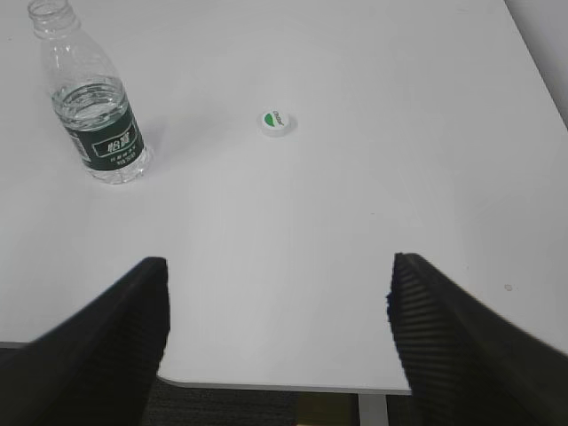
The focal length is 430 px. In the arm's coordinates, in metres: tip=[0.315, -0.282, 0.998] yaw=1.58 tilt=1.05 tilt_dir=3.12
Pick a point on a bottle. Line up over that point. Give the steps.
Bottle: pixel (90, 101)
Where the gripper would land: (264, 423)
Error right in the image ~ -0.143 m
Error up in the image ~ 0.221 m
Image right, in the arm's axes = (cos(yaw), sin(yaw)) = (cos(1.58), sin(1.58)) = (-0.009, 1.000)
Image up, in the arm's axes = (-sin(yaw), cos(yaw)) = (-1.000, -0.009)
Move = error right * image right + error up * image up = -0.143 * (-0.009, 1.000) + 0.221 * (-1.000, -0.009) = (-0.220, -0.145) m
New position = tip + move = (0.315, -0.282) + (-0.220, -0.145) = (0.095, -0.427) m
Distance to move = sqrt((-0.220)**2 + (-0.145)**2) = 0.263 m
Lined up already (within 0.02 m)? 0.263 >= 0.02, so no
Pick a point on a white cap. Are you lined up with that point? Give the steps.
White cap: pixel (275, 123)
Where the gripper would land: (264, 423)
Error right in the image ~ 0.010 m
Error up in the image ~ 0.283 m
Image right, in the arm's axes = (cos(yaw), sin(yaw)) = (cos(1.58), sin(1.58)) = (-0.009, 1.000)
Image up, in the arm's axes = (-sin(yaw), cos(yaw)) = (-1.000, -0.009)
Move = error right * image right + error up * image up = 0.010 * (-0.009, 1.000) + 0.283 * (-1.000, -0.009) = (-0.283, 0.007) m
New position = tip + move = (0.315, -0.282) + (-0.283, 0.007) = (0.032, -0.275) m
Distance to move = sqrt((-0.283)**2 + 0.007**2) = 0.283 m
Lined up (within 0.02 m)? 0.283 >= 0.02, so no
